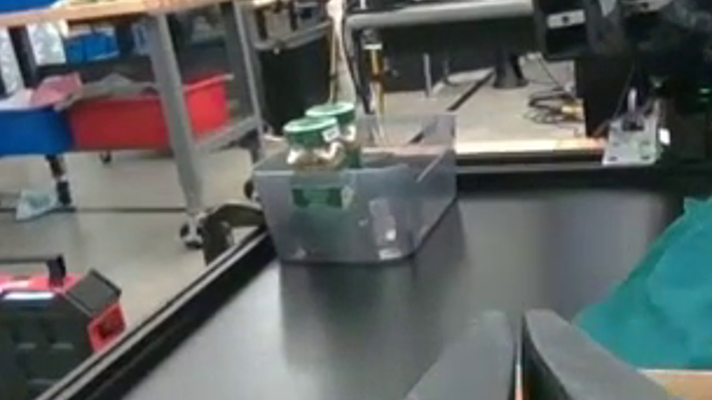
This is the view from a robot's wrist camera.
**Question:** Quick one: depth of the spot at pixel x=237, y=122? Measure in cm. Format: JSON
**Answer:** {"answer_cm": 359.4}

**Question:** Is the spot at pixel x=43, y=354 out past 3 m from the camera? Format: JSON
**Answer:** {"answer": false}

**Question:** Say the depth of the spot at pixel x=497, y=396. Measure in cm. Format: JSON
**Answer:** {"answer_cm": 7.5}

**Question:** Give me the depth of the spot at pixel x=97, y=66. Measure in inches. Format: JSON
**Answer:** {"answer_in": 144.2}

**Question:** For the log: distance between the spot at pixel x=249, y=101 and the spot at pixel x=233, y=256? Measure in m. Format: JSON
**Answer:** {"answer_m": 3.144}

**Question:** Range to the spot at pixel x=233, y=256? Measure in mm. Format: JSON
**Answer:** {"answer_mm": 652}

